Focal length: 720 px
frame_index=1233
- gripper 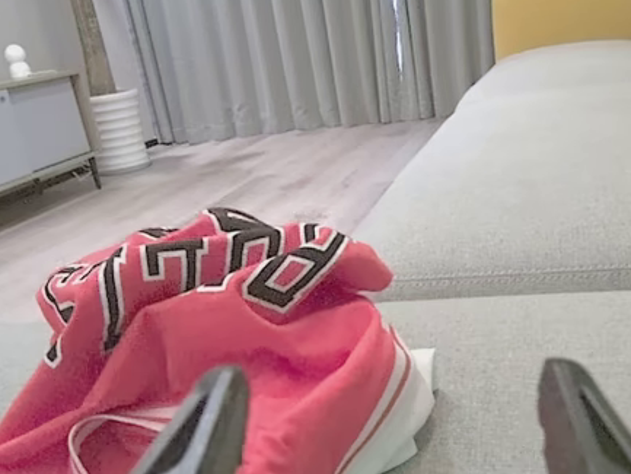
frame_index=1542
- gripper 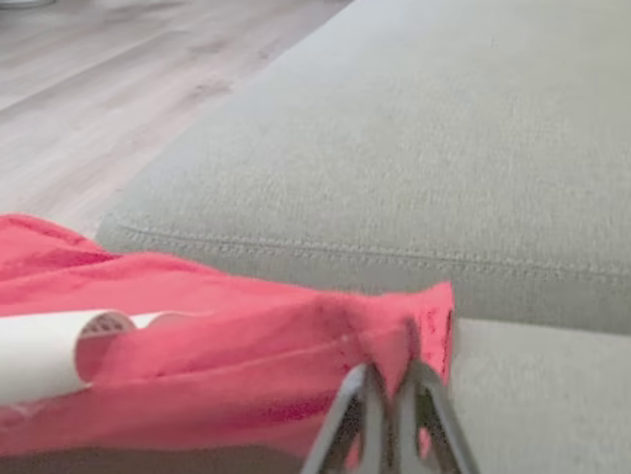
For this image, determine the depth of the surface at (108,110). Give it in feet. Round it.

6

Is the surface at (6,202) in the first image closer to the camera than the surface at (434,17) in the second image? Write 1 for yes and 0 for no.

0

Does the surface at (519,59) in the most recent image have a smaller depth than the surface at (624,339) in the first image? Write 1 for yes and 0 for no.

0

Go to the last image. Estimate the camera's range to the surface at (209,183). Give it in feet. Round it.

2

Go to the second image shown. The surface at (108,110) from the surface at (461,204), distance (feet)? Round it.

5

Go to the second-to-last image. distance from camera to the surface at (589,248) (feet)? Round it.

2

